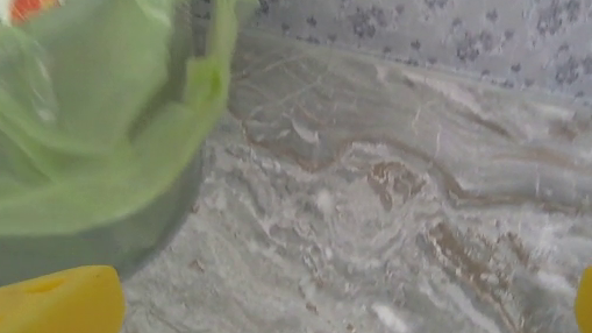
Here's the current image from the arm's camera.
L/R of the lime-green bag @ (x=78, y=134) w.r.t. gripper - Left
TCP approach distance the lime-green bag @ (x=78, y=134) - 1.9 in
